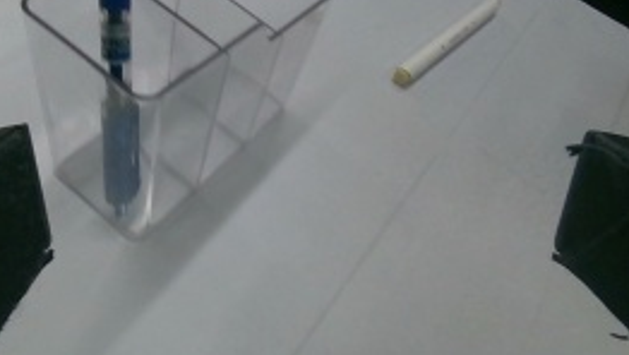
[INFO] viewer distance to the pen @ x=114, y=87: 16 centimeters
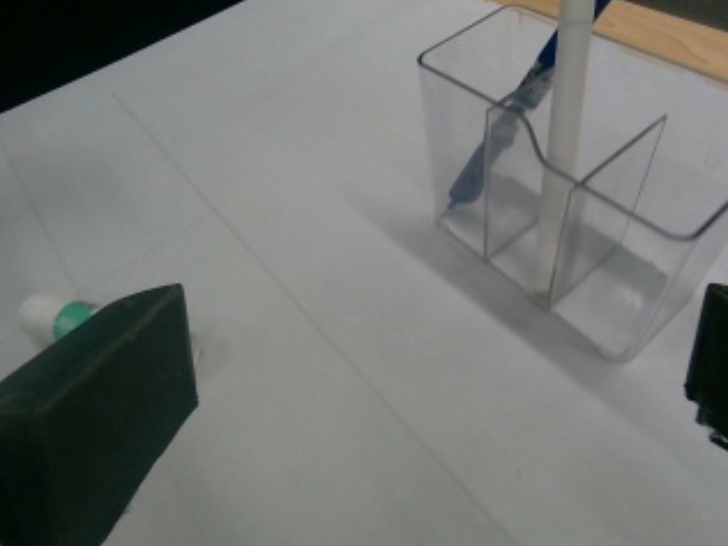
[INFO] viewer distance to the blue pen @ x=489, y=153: 20 centimeters
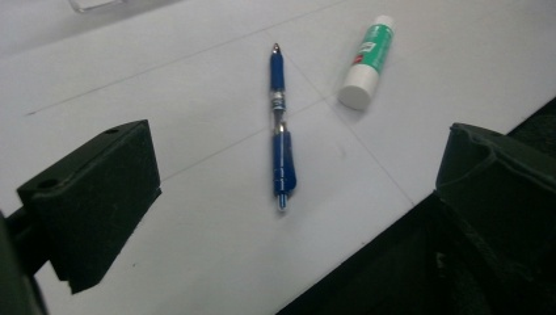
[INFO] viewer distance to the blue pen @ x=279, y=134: 21 centimeters
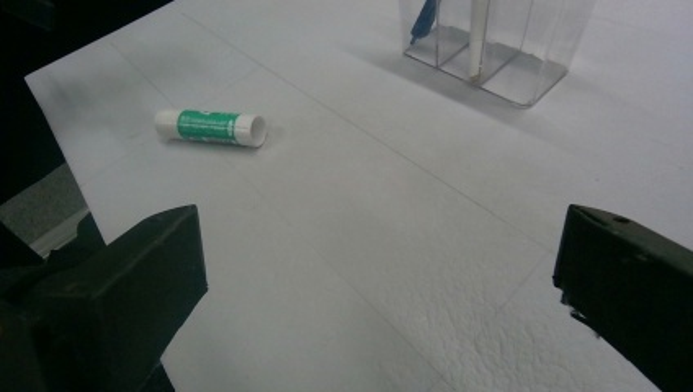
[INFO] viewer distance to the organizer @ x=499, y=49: 24 centimeters
